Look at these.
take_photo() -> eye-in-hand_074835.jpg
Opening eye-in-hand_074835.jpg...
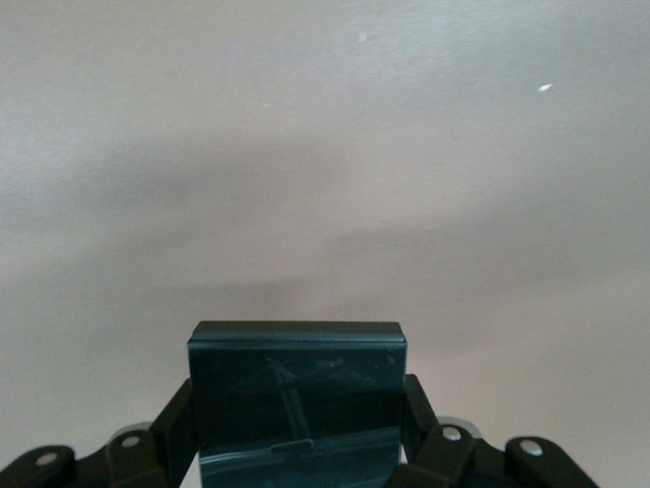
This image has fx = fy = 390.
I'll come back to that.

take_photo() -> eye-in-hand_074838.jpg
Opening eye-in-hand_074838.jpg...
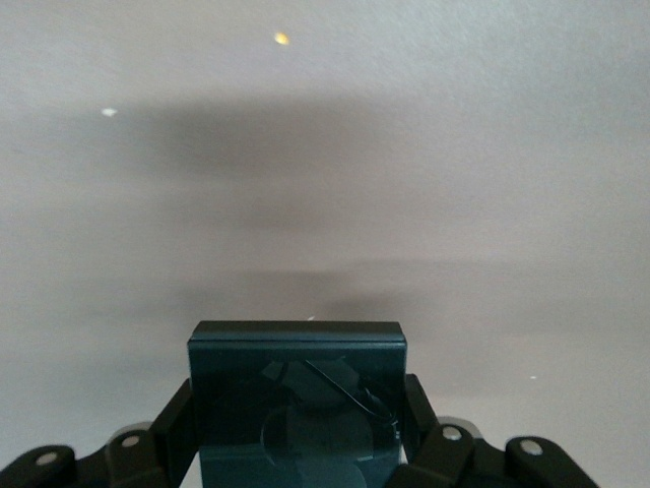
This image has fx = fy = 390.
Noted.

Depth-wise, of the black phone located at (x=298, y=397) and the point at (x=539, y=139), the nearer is the black phone located at (x=298, y=397).
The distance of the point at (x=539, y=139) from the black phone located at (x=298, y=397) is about 0.15 m.
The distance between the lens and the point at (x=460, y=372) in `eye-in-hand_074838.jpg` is 0.22 m.
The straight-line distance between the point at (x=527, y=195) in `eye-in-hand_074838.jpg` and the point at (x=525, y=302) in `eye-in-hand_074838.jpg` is 0.06 m.
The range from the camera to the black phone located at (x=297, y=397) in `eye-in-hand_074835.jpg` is 0.13 m.
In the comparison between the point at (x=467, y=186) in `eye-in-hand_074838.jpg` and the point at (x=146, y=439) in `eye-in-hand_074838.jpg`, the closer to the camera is the point at (x=146, y=439) in `eye-in-hand_074838.jpg`.
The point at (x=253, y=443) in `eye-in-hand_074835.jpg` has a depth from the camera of 0.13 m.
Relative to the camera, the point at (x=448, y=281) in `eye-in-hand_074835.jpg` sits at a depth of 0.24 m.
